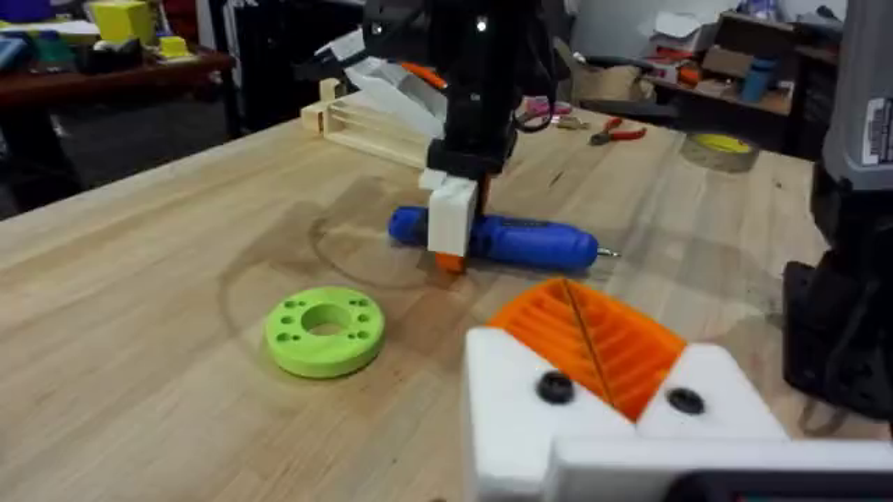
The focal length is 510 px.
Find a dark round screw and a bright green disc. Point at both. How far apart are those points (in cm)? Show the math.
Dark round screw: at (553, 396), depth ≈ 11.1 cm
Bright green disc: at (324, 328), depth ≈ 40.6 cm
Difference in the image plane ≈ 12.2 cm
Depth difference = 40.6 - 11.1 = 29.5 cm
Distance = √(difference in the image plane² + depth difference²) = √(12.2² + 29.5²) = 31.9 cm
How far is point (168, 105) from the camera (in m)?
3.08
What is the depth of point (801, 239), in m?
0.59
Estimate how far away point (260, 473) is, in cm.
30.2
